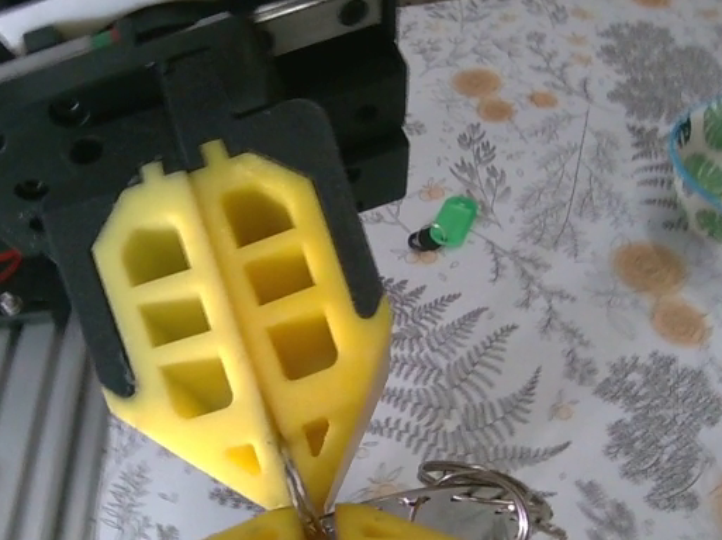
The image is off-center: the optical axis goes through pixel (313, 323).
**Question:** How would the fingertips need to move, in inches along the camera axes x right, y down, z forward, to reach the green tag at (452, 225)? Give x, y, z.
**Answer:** (3.5, -3.9, 10.3)

